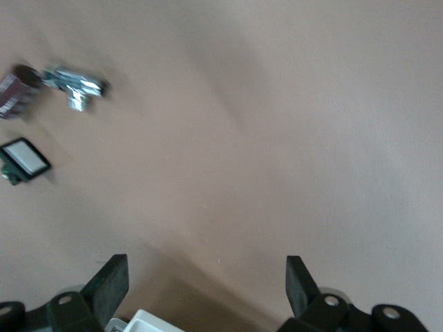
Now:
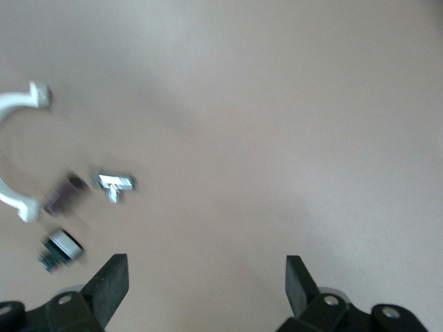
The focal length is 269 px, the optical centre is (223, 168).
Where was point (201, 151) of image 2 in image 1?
[201, 51]
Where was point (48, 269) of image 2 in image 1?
[10, 179]
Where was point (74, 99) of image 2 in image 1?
out of view
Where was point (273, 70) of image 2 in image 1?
out of view
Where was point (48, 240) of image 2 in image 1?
[0, 147]
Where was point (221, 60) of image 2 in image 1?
out of view
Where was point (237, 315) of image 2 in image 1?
[226, 269]
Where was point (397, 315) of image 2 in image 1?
on the gripper
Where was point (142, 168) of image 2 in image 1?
[117, 66]
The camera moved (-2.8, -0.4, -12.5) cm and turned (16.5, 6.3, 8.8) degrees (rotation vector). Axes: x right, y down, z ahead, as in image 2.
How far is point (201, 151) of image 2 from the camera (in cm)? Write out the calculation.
In image 1: (201, 51)
Lens distortion: small
Without the rotation = (201, 51) rotated by (-16.5, -6.3, -8.8) degrees = (163, 140)
Parallax in x = 163 - 201 = -38 px
Pixels from centre = 163 - 223 = -60 px
Depth = (focal length × move right - pixels from centre × move ahead) / parallax = (269 × (-2.8) - (-60) × (-12.5)) / (-38) = (-753.2 - 750) / (-38) = -1503.2 / (-38) = 39.6 cm
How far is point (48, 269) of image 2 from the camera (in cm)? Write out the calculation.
In image 1: (10, 179)
Lens distortion: small
Without the rotation = (10, 179) rotated by (-16.5, -6.3, -8.8) degrees = (-52, 308)
Parallax in x = -52 - 48 = -100 px
Pixels from centre = -52 - 223 = -275 px
Depth = (focal length × move right - pixels from centre × move ahead) / parallax = (269 × (-2.8) - (-275) × (-12.5)) / (-100) = (-753.2 - 3437.5) / (-100) = -4190.7 / (-100) = 41.9 cm
